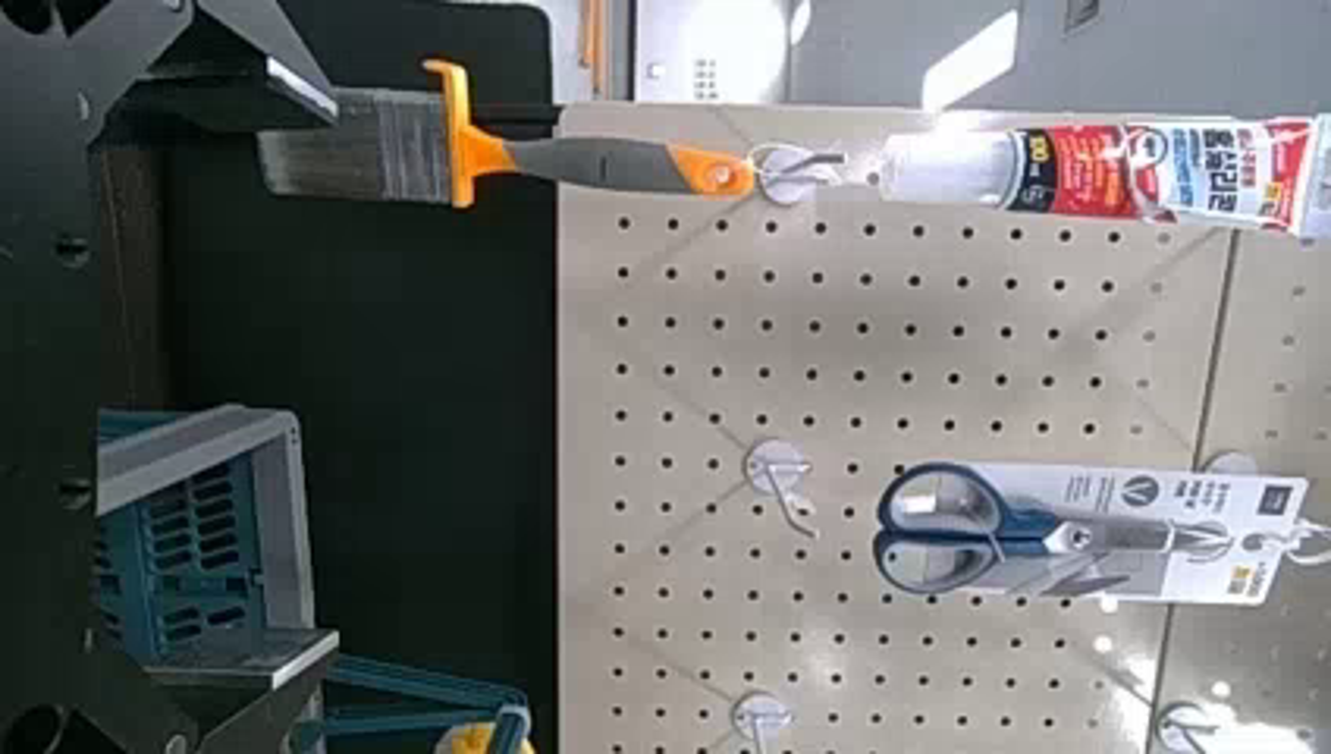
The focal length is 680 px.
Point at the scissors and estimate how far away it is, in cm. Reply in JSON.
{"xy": [955, 532], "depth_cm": 33.6}
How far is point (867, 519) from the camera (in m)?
0.430
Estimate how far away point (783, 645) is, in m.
0.446
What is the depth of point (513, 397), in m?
0.434
